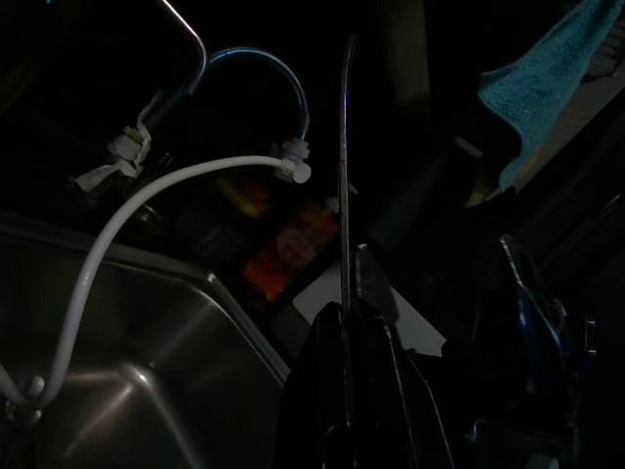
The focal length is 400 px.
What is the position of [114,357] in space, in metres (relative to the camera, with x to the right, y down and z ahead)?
(-0.292, 0.176, 0.568)

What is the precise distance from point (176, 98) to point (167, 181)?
109 mm

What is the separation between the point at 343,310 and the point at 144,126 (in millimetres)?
394

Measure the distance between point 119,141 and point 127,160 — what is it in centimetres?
2.1

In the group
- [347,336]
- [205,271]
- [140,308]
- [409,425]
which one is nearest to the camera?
[409,425]

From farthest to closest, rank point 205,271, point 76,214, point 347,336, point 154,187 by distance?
point 205,271 > point 76,214 > point 154,187 > point 347,336

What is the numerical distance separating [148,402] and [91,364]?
0.327 ft

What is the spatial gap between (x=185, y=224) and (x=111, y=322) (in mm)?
181

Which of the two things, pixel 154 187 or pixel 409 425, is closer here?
pixel 409 425

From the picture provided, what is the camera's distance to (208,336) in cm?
60.9

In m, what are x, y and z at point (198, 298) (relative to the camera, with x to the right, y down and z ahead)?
(-0.182, 0.097, 0.610)

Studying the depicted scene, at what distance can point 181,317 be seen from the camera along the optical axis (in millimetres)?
605

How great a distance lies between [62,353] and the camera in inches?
11.27

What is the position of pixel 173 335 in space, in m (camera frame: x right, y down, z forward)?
(-0.219, 0.153, 0.604)

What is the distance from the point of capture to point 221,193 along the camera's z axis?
630mm

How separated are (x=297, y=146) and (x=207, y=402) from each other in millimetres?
396

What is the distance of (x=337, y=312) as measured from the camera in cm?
10.3

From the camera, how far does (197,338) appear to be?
60.8 cm

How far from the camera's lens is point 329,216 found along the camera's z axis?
0.722 metres

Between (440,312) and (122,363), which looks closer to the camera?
(122,363)

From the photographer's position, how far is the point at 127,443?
0.528 m

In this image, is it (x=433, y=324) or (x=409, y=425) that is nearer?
(x=409, y=425)
